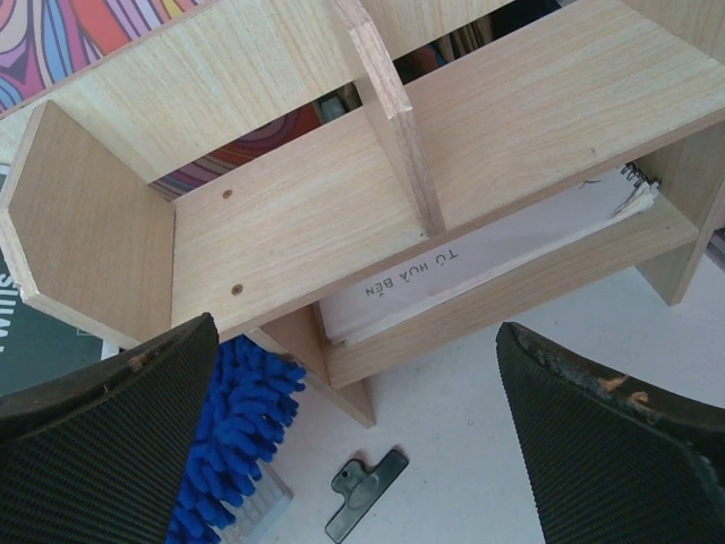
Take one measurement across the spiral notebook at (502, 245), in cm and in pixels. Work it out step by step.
Real span ≈ 28.4 cm
Edges: (324, 328), (646, 179)
Span in the image = √((646 - 324)² + (328 - 179)²) = 355 px
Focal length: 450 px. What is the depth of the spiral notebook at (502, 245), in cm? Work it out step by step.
Distance = focal length · real span / span in the image = 450 · 28.4 / 355 = 36.0 cm
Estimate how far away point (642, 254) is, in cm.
34.2
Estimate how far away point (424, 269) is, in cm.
38.1
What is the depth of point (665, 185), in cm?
33.7
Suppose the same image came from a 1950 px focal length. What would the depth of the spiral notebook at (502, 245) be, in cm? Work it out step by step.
Distance = focal length · real span / span in the image = 1950 · 28.4 / 355 = 156.0 cm
